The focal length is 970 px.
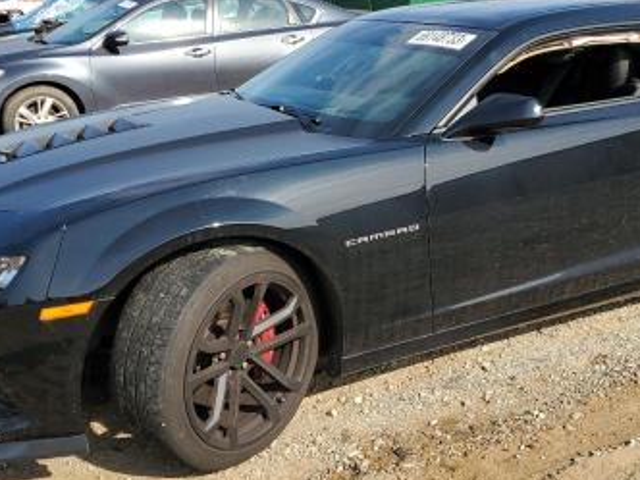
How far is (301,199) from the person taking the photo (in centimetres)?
331

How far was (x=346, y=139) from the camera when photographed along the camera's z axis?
11.8 ft

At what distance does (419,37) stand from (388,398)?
152 cm

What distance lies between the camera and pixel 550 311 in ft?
12.6

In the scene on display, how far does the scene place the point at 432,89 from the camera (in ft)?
12.1

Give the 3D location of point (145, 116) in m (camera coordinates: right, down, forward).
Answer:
(-0.74, -0.53, 4.19)

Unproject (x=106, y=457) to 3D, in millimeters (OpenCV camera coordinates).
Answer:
(-741, 761, 3471)

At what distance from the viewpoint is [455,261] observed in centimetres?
354

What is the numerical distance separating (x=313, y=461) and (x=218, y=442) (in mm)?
349

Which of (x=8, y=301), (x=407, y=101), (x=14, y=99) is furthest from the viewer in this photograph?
(x=14, y=99)

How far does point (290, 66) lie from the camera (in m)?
4.56

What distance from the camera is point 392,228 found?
3420 mm

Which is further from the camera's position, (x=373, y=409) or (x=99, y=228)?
(x=373, y=409)

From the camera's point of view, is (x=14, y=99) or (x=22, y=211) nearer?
(x=22, y=211)

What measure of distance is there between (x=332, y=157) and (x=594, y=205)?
1108 mm

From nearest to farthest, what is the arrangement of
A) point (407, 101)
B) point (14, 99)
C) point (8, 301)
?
point (8, 301), point (407, 101), point (14, 99)

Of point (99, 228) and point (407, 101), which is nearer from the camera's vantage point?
point (99, 228)

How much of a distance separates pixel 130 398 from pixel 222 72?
228 inches

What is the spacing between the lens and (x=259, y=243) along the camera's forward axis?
10.8 feet

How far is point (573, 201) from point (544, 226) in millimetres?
166

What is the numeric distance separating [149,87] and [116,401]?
567 centimetres

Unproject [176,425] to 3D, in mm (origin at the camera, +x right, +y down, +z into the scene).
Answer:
(-451, 585, 3122)

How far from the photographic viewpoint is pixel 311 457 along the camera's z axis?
11.1 ft
